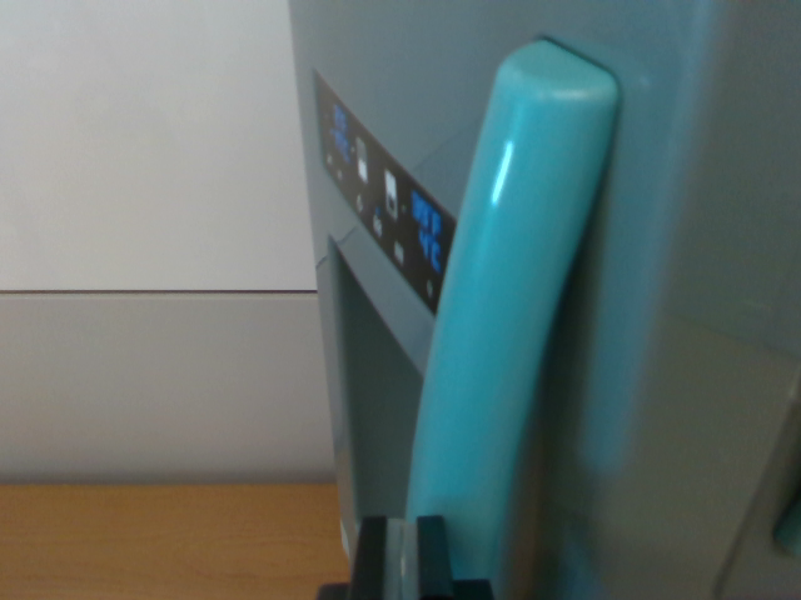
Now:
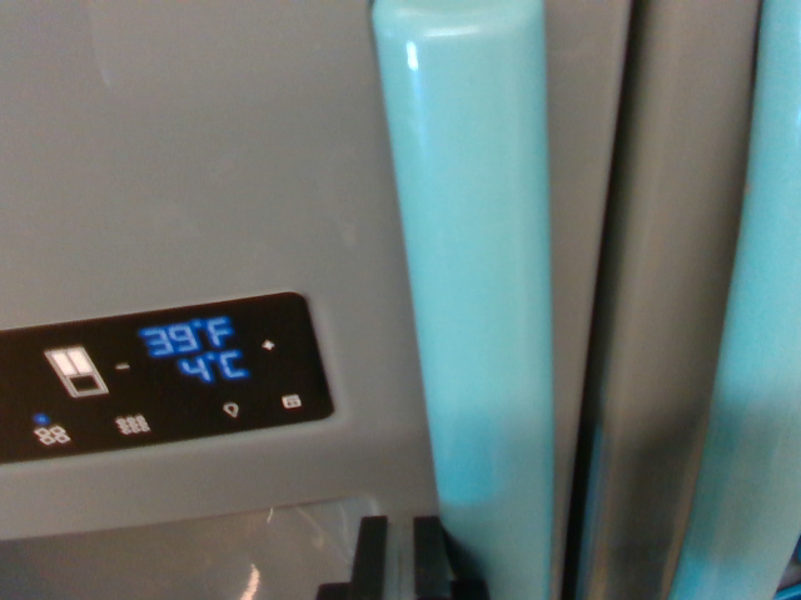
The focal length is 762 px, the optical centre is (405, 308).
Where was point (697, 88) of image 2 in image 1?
out of view
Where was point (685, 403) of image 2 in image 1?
out of view
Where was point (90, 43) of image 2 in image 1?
out of view
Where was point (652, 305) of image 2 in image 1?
out of view
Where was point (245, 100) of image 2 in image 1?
out of view
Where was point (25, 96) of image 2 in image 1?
out of view
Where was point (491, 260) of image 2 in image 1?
out of view
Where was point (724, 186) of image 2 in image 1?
out of view
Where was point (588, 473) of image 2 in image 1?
out of view
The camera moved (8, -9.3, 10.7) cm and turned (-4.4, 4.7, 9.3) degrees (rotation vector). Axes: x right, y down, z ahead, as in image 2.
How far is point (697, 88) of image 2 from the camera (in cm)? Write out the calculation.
In image 1: out of view, so can't triangulate
Estimated depth: about 11.6 cm
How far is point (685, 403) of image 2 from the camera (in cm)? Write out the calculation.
In image 1: out of view, so can't triangulate
Estimated depth: about 15.0 cm
